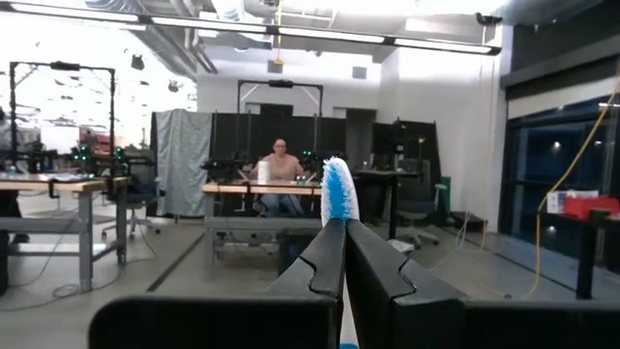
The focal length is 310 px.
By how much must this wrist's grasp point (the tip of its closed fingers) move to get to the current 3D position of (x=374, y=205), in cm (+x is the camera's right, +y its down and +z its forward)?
(79.1, 33.8, 398.1)

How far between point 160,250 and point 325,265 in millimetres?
3755

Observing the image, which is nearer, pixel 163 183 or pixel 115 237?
pixel 115 237

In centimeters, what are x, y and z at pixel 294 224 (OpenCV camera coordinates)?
(-15.3, 39.9, 268.1)

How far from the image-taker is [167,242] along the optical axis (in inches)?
143.03

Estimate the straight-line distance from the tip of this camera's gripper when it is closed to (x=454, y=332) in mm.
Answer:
72

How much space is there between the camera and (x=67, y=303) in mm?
2181

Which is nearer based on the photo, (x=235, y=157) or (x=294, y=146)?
(x=235, y=157)

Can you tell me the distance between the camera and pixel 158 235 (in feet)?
12.874

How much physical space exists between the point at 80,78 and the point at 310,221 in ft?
8.470

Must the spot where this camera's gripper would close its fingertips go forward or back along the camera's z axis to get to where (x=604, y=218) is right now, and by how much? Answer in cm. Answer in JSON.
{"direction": "forward", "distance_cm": 175.8}

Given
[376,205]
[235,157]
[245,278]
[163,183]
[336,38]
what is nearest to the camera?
[245,278]

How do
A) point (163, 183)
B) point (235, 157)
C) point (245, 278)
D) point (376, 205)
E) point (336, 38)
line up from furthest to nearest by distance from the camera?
1. point (163, 183)
2. point (376, 205)
3. point (336, 38)
4. point (235, 157)
5. point (245, 278)

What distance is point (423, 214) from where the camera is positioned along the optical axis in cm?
389.6

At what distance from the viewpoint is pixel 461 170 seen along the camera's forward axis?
16.717ft

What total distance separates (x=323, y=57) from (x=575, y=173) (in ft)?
12.599

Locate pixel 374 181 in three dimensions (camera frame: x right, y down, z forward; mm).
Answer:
(644, 43, 3292)

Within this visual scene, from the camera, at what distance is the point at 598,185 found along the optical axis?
3.490 metres

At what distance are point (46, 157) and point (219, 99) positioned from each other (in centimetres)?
257.7

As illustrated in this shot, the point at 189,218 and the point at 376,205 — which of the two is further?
the point at 189,218

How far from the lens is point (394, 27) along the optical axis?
420.8 centimetres

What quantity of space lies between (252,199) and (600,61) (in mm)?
4153

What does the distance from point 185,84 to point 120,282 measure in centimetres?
333.3

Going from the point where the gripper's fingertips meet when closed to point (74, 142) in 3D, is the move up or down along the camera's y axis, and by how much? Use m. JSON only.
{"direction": "up", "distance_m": 0.361}

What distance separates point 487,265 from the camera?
3335mm

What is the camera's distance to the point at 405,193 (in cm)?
380.8

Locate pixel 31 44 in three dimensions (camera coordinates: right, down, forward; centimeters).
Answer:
(-308.0, -146.0, 340.2)
